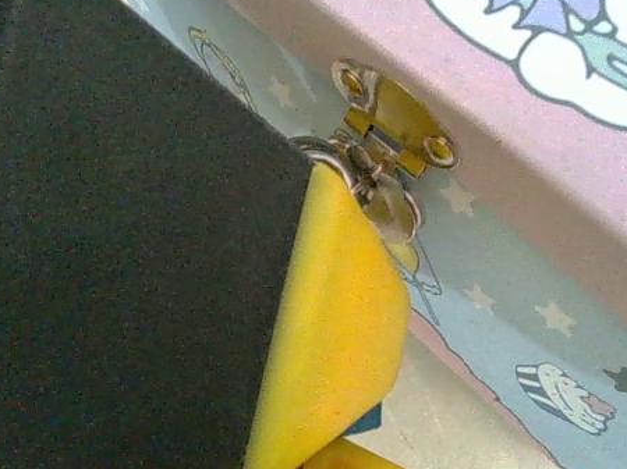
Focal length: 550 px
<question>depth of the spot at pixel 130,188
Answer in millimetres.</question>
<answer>48 millimetres</answer>
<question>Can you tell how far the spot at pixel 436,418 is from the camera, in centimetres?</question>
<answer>16 centimetres</answer>
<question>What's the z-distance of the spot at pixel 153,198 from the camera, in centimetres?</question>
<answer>5 centimetres</answer>
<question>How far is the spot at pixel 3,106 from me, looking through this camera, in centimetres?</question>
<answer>4 centimetres</answer>
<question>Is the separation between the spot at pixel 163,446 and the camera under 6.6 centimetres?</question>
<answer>yes</answer>
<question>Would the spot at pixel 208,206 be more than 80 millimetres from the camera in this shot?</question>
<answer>no</answer>
